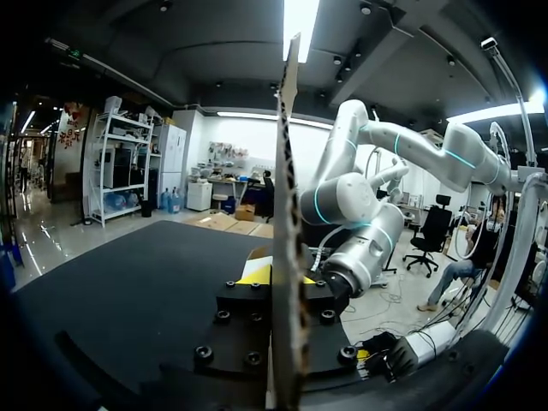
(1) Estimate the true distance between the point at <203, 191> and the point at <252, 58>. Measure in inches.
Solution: They're about 118.5 in apart.
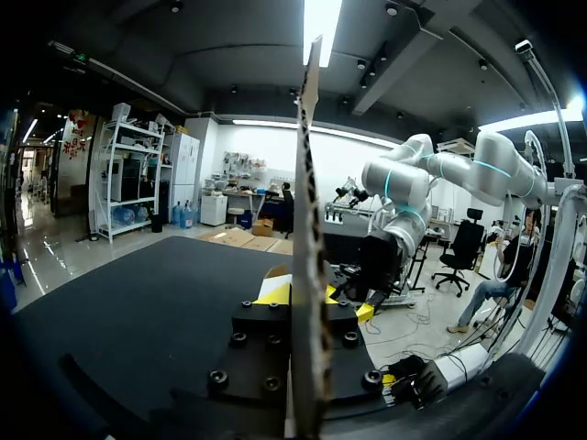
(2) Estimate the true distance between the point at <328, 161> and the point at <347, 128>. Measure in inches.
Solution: They're about 39.1 in apart.
